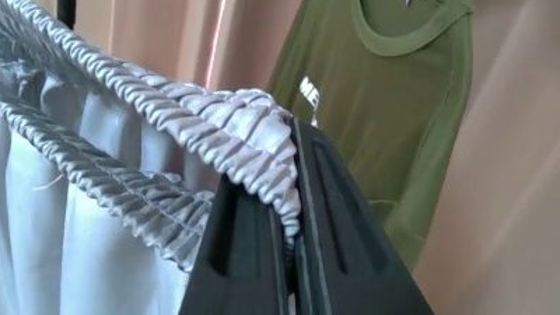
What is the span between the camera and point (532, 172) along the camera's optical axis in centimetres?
56.2

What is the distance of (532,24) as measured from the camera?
1.626 ft

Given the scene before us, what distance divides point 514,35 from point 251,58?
33.1 cm

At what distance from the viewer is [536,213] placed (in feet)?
1.909

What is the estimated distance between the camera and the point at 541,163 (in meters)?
0.553

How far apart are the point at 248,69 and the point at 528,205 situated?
0.409 m

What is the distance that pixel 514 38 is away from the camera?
508 mm

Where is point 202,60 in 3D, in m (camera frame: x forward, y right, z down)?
(0.695, -0.120, -0.149)

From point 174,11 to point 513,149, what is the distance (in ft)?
1.608

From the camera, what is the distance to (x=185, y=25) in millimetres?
678

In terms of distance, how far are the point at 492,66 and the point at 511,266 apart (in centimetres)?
27.6

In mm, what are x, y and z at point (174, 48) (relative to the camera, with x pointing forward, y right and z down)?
(696, -165, -170)

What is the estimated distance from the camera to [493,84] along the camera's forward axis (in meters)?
0.538

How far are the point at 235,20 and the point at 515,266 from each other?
505 mm

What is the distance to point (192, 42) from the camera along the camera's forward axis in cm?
68.6

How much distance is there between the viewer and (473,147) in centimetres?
58.0

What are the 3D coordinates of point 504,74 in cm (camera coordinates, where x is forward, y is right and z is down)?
(52.8, 25.2, -9.3)
